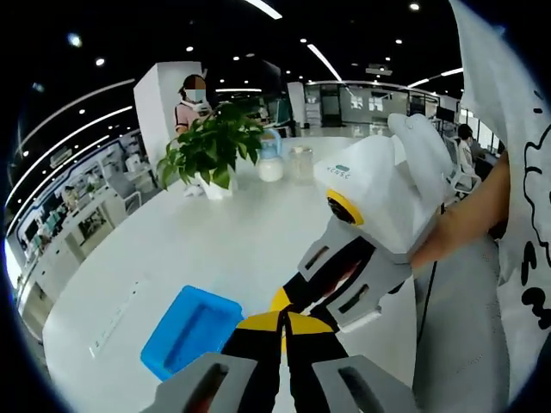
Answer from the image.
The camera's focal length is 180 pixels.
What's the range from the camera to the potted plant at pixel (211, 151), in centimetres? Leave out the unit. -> 45.1
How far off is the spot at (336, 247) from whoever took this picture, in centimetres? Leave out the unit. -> 15.0
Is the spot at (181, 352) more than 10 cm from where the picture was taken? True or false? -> true
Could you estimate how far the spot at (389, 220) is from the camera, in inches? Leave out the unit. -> 3.2
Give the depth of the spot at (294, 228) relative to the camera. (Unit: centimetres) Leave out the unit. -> 45.4
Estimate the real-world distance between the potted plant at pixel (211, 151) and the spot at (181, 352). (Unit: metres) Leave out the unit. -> 0.483
